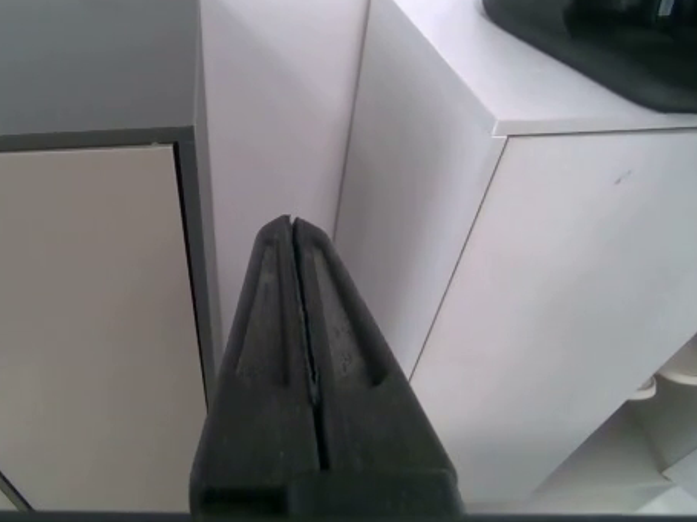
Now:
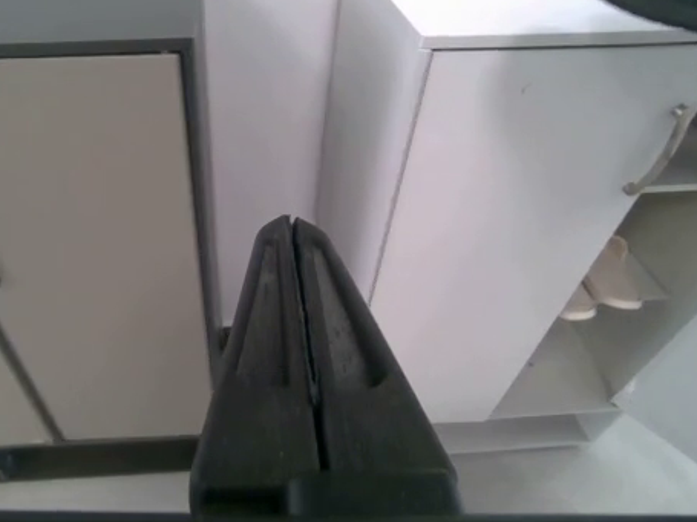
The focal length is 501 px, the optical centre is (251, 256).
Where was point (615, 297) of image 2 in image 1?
[680, 372]
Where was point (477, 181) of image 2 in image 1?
[547, 276]
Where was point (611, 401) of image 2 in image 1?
[664, 474]
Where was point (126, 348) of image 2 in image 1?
[116, 447]
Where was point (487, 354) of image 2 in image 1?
[535, 442]
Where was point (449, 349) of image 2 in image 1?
[491, 439]
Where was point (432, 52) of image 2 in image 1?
[508, 138]
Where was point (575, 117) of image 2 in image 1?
[681, 206]
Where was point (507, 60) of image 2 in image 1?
[606, 144]
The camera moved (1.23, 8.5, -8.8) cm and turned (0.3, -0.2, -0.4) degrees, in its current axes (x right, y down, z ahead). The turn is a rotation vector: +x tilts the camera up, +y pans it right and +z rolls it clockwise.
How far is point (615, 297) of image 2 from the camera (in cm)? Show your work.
Match in image 1: (680, 372)
Lens distortion: small
Without the rotation = (680, 372) rotated by (-0.3, 0.2, 0.4) degrees = (683, 378)
Parallax in y = 378 - 297 = 81 px
Pixels from centre = 378 - 256 = 122 px
Depth = (focal length × move down - pixels from centre × move ahead) / parallax = (501 × 8.5 - 122 × (-8.8)) / 81 = (4258.5 - (-1073.6)) / 81 = 5332.1 / 81 = 65.8 cm
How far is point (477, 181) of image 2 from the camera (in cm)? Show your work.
Match in image 1: (547, 276)
Lens distortion: small
Without the rotation = (547, 276) rotated by (-0.3, 0.2, 0.4) degrees = (549, 281)
Parallax in y = 281 - 181 = 100 px
Pixels from centre = 281 - 256 = 25 px
Depth = (focal length × move down - pixels from centre × move ahead) / parallax = (501 × 8.5 - 25 × (-8.8)) / 100 = (4258.5 - (-220)) / 100 = 4478.5 / 100 = 44.8 cm
